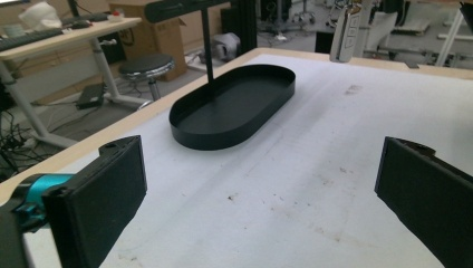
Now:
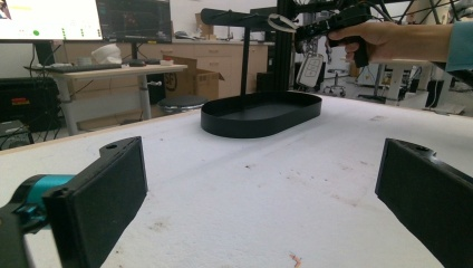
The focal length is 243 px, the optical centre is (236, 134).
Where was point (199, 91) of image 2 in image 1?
[160, 43]
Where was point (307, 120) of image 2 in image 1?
[282, 105]
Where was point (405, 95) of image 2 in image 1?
[374, 16]
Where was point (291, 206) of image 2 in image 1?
[279, 252]
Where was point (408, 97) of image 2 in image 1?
[378, 21]
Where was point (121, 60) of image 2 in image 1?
[60, 22]
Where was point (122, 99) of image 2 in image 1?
[76, 68]
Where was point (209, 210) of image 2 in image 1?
out of view
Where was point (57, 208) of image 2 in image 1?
on the gripper
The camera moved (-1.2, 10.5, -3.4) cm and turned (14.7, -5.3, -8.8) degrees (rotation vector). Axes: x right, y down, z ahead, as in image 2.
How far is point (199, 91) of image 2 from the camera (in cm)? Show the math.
Same point in image 1: (160, 43)
Lens distortion: small
With the camera's turn undone = (160, 43) rotated by (-14.7, 5.3, 8.8) degrees = (197, 102)
Disparity in y = 102 − 91 = 11 px
Pixels from centre = 102 − 134 = -32 px
Depth = (focal length × move down − pixels from centre × move ahead) ÷ disparity = (243 × 10.5 − (-32) × (-3.4)) ÷ 11 = (2551.5 − 108.8) ÷ 11 = 2442.7 ÷ 11 = 222.1 cm
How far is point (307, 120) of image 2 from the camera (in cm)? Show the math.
Same point in image 1: (282, 105)
Lens distortion: small
With the camera's turn undone = (282, 105) rotated by (-14.7, 5.3, 8.8) degrees = (305, 177)
Disparity in y = 177 − 120 = 57 px
Pixels from centre = 177 − 134 = 43 px
Depth = (focal length × move down − pixels from centre × move ahead) ÷ disparity = (243 × 10.5 − 43 × (-3.4)) ÷ 57 = (2551.5 − (-146.2)) ÷ 57 = 2697.7 ÷ 57 = 47.3 cm
